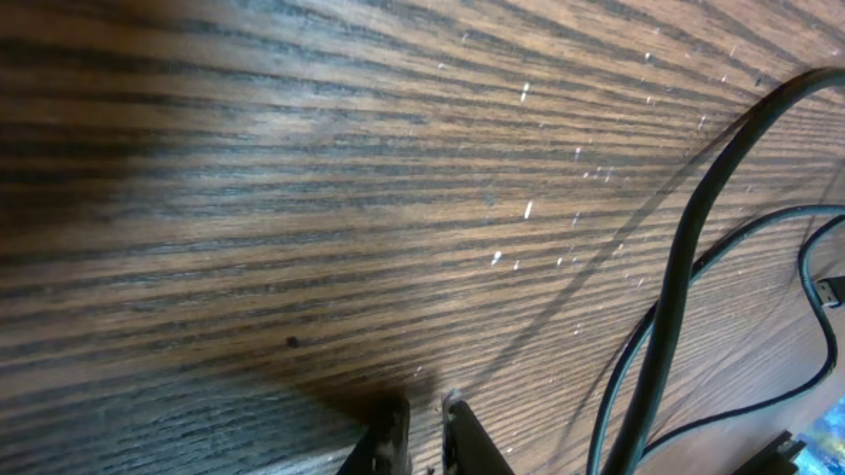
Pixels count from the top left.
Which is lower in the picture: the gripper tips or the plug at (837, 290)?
the gripper tips

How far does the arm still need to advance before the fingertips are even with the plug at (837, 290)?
135 mm

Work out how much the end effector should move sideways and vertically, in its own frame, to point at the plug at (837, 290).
212 mm right, then 48 mm down

